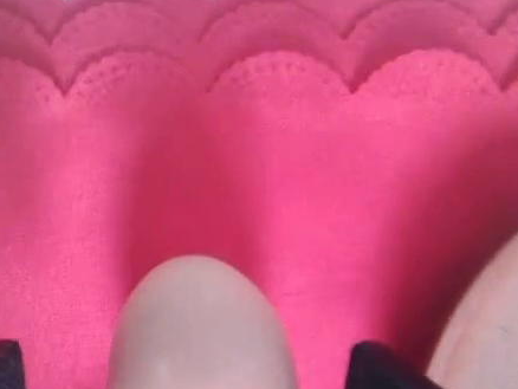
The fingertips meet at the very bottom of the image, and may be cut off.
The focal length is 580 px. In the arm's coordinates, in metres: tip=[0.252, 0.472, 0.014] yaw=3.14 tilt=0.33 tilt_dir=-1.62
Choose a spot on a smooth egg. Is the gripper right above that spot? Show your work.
Smooth egg: at (205, 386)
Going straight down, the gripper lands at: (191, 384)
Gap right in the picture: about 0.002 m
Gap up in the picture: about 0.003 m
Picture right, in the arm's axes = (cos(yaw), sin(yaw)) = (cos(3.14), sin(3.14)) = (-1.000, 0.002)
Picture up, in the arm's axes = (-sin(yaw), cos(yaw)) = (-0.002, -1.000)
Move = gap right * picture right + gap up * picture up = 0.002 * (-1.000, 0.002) + 0.003 * (-0.002, -1.000) = (-0.002, -0.003) m
New position = tip + move = (0.252, 0.472) + (-0.002, -0.003) = (0.250, 0.469) m
Distance to move = sqrt((-0.002)^2 + (-0.003)^2) = 0.004 m
Lined up (within 0.02 m)? 0.004 < 0.02, so yes
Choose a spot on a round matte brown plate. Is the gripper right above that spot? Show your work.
Round matte brown plate: at (499, 355)
Going straight down, the gripper lands at: (191, 384)
Gap right in the picture: about 0.075 m
Gap up in the picture: about 0.002 m
Picture right, in the arm's axes = (cos(yaw), sin(yaw)) = (cos(3.14), sin(3.14)) = (-1.000, 0.002)
Picture up, in the arm's axes = (-sin(yaw), cos(yaw)) = (-0.002, -1.000)
Move = gap right * picture right + gap up * picture up = 0.075 * (-1.000, 0.002) + 0.002 * (-0.002, -1.000) = (-0.075, -0.002) m
New position = tip + move = (0.252, 0.472) + (-0.075, -0.002) = (0.177, 0.470) m
Distance to move = sqrt((-0.075)^2 + (-0.002)^2) = 0.075 m
Lined up (within 0.02 m)? 0.075 >= 0.02, so no
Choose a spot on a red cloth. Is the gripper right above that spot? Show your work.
Red cloth: at (312, 131)
Going straight down, the gripper lands at: (191, 384)
Gap right in the picture: about 0.032 m
Gap up in the picture: about 0.056 m
Picture right, in the arm's axes = (cos(yaw), sin(yaw)) = (cos(3.14), sin(3.14)) = (-1.000, 0.002)
Picture up, in the arm's axes = (-sin(yaw), cos(yaw)) = (-0.002, -1.000)
Move = gap right * picture right + gap up * picture up = 0.032 * (-1.000, 0.002) + 0.056 * (-0.002, -1.000) = (-0.032, -0.056) m
New position = tip + move = (0.252, 0.472) + (-0.032, -0.056) = (0.220, 0.416) m
Distance to move = sqrt((-0.032)^2 + (-0.056)^2) = 0.064 m
Lined up (within 0.02 m)? 0.064 >= 0.02, so no
